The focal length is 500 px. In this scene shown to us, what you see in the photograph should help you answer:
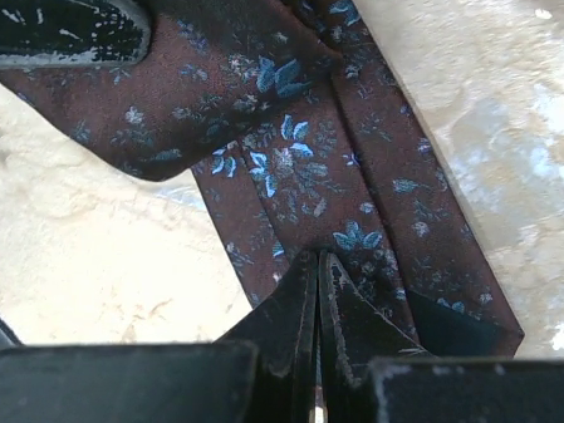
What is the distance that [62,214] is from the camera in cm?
20.0

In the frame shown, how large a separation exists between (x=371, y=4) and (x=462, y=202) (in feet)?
0.20

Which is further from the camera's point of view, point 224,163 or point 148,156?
point 224,163

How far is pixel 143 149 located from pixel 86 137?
15 mm

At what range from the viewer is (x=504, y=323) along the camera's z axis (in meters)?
0.13

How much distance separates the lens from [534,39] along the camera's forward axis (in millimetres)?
117

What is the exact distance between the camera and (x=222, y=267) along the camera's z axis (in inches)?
6.89

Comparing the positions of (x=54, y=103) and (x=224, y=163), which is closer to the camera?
(x=54, y=103)

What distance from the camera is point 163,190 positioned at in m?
0.18

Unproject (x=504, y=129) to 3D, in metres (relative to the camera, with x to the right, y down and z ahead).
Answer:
(0.059, -0.022, 0.125)

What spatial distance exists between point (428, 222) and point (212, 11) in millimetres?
77

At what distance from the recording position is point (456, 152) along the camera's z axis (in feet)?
0.43

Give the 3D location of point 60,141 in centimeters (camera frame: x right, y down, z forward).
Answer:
(-8.2, -2.6, 19.0)

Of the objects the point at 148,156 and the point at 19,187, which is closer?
the point at 148,156

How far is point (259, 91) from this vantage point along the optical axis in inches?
4.55

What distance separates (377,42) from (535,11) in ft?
0.13

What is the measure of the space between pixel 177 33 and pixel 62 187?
0.363 feet

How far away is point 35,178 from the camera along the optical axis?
0.657 ft

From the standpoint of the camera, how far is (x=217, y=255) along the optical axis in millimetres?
174

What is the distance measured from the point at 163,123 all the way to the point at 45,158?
0.309ft

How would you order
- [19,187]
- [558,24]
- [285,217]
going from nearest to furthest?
[558,24], [285,217], [19,187]

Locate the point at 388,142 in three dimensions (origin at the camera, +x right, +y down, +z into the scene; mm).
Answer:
(29, -19, 134)

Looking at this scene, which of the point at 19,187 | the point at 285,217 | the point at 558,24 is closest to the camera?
the point at 558,24
